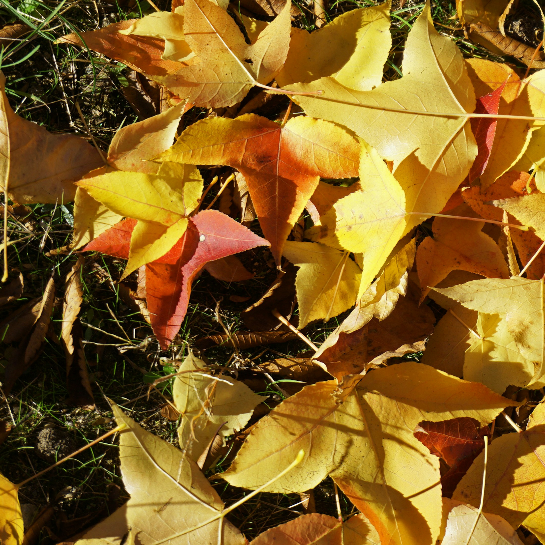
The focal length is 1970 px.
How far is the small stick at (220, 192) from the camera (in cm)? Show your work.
Edges: (233, 173), (207, 208)
Actual size ≈ 2.5 cm
Size in the image = √((233 − 207)² + (208 − 173)²) = 44 px
Depth = focal length × actual size ÷ size in the image = 1970 × 2.5 ÷ 44 = 111.9 cm
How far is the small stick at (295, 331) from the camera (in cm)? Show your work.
Edges: (272, 310), (317, 351)
Actual size ≈ 3.4 cm
Size in the image = √((317 − 272)² + (351 − 310)²) = 61 px
Depth = focal length × actual size ÷ size in the image = 1970 × 3.4 ÷ 61 = 109.8 cm
